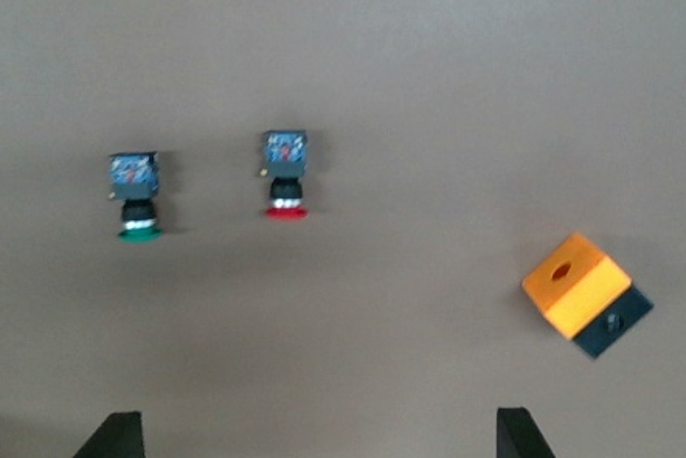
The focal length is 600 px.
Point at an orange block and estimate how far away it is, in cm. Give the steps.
Position in the image: (579, 280)
Opposite edges: (543, 315), (606, 255)
Apparent size = sqrt((606 - 543)^2 + (315 - 255)^2) = 87 px
Actual size: about 7.2 cm
Distance from the camera = focal length * actual size / apparent size = 600 * 7.2 / 87 = 49.7 cm
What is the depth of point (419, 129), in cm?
54.3
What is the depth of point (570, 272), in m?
0.524
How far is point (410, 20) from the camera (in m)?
0.521
